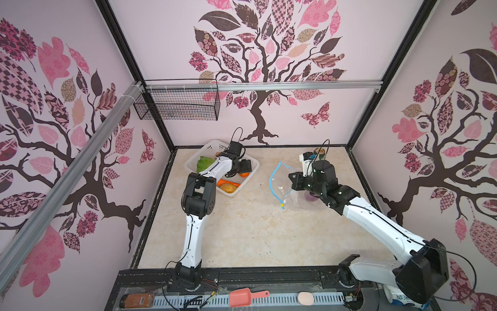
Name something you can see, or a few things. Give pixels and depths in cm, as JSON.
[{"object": "black base rail", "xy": [272, 280], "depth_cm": 77.3}, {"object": "white yogurt bottle", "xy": [395, 296], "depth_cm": 66.9}]
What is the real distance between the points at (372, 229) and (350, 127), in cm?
87.6
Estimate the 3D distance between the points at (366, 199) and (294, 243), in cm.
46.3
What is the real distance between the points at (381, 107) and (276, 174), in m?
0.70
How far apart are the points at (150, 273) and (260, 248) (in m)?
0.47
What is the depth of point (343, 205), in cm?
54.3
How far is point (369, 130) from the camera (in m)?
1.09
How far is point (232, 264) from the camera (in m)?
0.80
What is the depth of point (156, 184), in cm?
111.0
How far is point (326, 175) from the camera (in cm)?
58.5
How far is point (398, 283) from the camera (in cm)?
45.3
